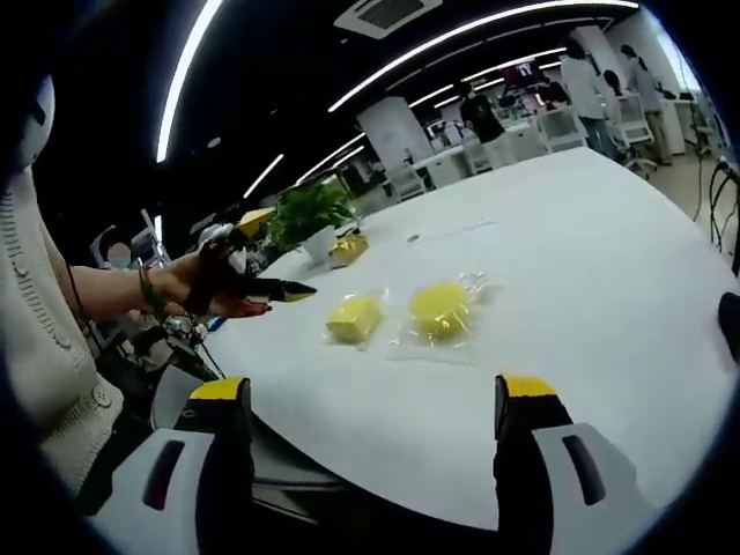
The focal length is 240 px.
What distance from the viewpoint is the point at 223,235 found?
246 mm

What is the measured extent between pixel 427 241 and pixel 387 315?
291mm

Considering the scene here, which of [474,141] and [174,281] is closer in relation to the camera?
[174,281]

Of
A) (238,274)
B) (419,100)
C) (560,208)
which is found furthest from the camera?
(419,100)

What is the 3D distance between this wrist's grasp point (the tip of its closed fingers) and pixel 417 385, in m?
0.17

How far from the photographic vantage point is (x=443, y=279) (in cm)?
44.8

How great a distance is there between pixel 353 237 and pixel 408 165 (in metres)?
2.95

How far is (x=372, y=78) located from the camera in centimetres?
330.0

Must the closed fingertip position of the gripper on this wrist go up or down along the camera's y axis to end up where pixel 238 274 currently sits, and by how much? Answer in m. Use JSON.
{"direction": "up", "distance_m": 0.054}

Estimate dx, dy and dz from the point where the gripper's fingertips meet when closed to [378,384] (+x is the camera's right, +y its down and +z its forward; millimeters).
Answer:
(-2, 94, 177)

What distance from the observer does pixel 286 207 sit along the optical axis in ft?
3.05

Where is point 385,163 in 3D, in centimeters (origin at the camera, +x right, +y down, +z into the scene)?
(31.7, -255.1, 527.5)

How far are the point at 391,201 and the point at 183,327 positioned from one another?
4.60m

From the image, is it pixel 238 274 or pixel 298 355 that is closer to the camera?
pixel 238 274

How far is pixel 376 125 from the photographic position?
4950mm

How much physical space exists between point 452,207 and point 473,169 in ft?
8.76

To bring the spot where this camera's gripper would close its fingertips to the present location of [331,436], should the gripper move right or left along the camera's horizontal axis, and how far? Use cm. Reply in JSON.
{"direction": "left", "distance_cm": 6.3}

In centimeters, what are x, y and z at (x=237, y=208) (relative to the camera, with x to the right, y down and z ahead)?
(-340.6, -164.2, 538.3)

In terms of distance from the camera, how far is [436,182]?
3.17 meters

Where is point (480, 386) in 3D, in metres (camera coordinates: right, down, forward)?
(0.115, 0.121, 0.221)

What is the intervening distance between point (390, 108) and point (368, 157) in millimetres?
1370

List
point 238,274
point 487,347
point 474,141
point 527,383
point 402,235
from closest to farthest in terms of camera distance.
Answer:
point 527,383 < point 487,347 < point 238,274 < point 402,235 < point 474,141

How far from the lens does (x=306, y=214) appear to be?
0.94 m

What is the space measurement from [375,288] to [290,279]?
707mm

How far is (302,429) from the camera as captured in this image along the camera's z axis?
0.943ft

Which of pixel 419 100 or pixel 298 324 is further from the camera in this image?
pixel 419 100

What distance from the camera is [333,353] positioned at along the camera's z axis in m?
0.42
